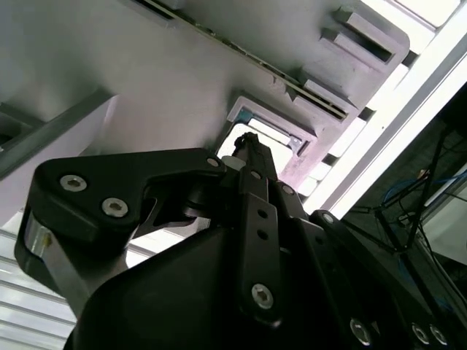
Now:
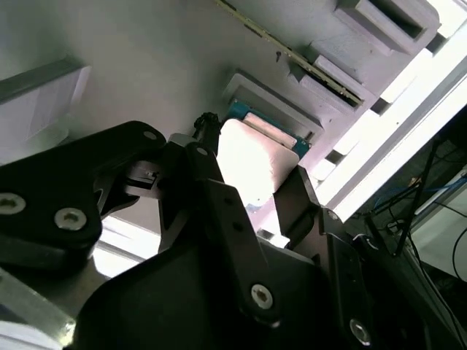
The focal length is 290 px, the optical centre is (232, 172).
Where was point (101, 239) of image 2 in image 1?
[129, 241]
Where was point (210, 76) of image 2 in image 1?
[218, 98]
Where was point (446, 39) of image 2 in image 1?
[418, 55]
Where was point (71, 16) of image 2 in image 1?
[103, 56]
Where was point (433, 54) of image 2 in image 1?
[409, 68]
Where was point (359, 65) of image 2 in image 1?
[344, 82]
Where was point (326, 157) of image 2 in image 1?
[322, 160]
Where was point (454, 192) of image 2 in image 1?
[464, 182]
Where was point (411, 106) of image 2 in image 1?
[393, 112]
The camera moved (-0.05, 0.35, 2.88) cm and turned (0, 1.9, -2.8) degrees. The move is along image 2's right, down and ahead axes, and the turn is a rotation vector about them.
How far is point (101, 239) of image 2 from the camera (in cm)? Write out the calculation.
Same point in image 1: (129, 241)
Lens distortion: small
Corrected for the turn = (129, 241) rotated by (0, -1.9, 2.8) degrees = (115, 236)
Shift in x = 115 - 101 = 14 px
Pixels from centre = 115 - 232 = -117 px
Depth = (focal length * move right - pixels from centre * move ahead) / shift = (290 * (-0.05) - (-117) * 2.88) / 14 = (-14.5 - (-336.96)) / 14 = 322.46 / 14 = 23.0 cm
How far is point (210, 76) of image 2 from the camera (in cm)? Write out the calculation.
Same point in image 1: (218, 98)
Lens distortion: small
Corrected for the turn = (218, 98) rotated by (0, -1.9, 2.8) degrees = (212, 97)
Shift in y = 97 - 76 = 21 px
Pixels from centre = 97 - 172 = -75 px
Depth = (focal length * move down - pixels from centre * move ahead) / shift = (290 * 0.35 - (-75) * 2.88) / 21 = (101.5 - (-216)) / 21 = 317.5 / 21 = 15.1 cm
